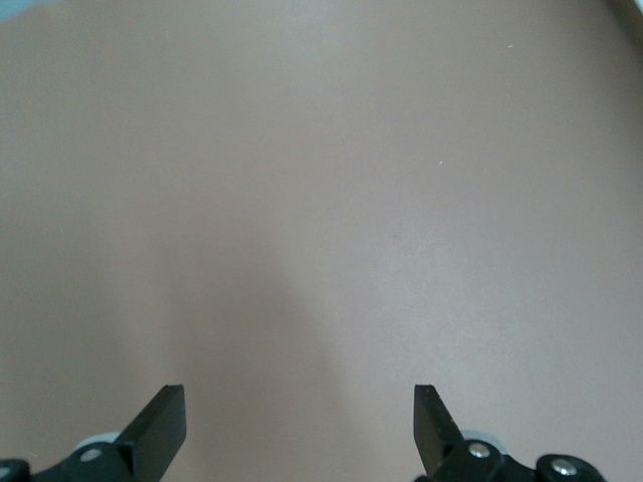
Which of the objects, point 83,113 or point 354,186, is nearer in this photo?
point 354,186

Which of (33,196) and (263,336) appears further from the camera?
(33,196)

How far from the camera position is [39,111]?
1.598 feet

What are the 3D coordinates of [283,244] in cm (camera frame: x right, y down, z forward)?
(-4.5, -0.1, 42.8)

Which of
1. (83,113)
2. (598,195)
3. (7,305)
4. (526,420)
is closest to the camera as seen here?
(526,420)

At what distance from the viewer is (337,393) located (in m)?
0.395

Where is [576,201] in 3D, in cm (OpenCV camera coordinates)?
(26.5, -4.6, 40.6)

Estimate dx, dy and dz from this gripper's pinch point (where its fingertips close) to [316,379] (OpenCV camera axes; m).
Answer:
(0.002, 0.075, 0.235)

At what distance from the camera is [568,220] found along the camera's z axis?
40.4 cm

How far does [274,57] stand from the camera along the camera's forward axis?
1.539 feet

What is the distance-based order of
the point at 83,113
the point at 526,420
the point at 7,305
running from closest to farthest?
the point at 526,420, the point at 7,305, the point at 83,113

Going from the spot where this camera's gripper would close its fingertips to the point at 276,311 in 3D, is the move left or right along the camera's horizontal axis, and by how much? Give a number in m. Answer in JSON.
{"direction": "left", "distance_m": 0.041}

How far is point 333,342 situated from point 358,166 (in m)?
0.195

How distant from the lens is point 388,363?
39.6 cm

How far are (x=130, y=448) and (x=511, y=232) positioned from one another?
395 millimetres

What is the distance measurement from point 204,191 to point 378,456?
33.8cm

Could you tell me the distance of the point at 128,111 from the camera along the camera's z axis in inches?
18.71

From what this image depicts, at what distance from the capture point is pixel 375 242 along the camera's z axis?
1.375 feet

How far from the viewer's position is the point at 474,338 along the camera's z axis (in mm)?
392

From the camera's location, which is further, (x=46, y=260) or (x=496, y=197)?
(x=46, y=260)

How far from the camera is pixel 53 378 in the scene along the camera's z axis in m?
0.425

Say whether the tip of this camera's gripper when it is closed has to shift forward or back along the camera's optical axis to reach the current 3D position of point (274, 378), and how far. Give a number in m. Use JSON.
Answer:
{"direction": "forward", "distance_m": 0.239}

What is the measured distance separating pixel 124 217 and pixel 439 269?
0.361 metres

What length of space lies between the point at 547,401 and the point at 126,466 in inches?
15.51

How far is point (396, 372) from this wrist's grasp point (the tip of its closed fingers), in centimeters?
25.3

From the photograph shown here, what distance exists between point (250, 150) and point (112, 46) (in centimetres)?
23.8

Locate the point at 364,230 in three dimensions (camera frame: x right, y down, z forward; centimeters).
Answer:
(4.3, -1.6, 42.2)
